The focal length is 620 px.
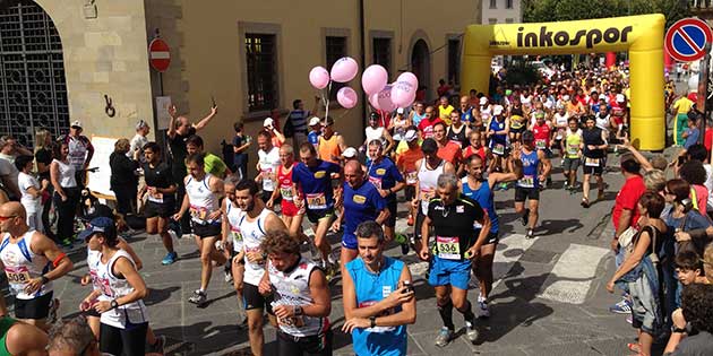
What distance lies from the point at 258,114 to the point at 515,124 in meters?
5.76

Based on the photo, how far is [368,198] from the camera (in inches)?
258

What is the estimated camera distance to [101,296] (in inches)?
189

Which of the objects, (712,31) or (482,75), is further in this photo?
(482,75)

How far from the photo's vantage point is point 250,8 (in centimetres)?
1341

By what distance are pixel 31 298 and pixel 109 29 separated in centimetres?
708

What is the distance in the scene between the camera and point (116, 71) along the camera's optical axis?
11.2m

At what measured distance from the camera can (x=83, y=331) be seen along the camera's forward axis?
3418 millimetres

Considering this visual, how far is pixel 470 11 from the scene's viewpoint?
82.5 feet

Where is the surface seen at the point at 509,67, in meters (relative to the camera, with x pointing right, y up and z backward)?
(8.44, 6.10, -34.09)

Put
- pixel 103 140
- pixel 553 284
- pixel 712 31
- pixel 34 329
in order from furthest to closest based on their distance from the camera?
pixel 103 140 > pixel 712 31 > pixel 553 284 > pixel 34 329

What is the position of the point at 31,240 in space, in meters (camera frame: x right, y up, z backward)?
(-2.73, -0.52, -5.20)

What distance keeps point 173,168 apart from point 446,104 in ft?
23.0

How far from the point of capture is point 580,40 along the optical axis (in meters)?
16.4

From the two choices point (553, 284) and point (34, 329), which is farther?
point (553, 284)

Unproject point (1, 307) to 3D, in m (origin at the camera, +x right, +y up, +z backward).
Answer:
(-2.59, -0.95, -4.53)

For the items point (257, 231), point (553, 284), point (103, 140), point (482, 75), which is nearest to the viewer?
point (257, 231)

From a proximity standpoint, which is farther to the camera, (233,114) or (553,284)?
(233,114)

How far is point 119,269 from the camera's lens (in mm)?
4668

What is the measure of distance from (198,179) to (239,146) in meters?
5.22

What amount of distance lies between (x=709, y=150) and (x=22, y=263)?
378 inches

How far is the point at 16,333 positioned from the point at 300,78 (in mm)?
12069

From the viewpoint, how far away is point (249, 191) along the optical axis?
5.27 metres
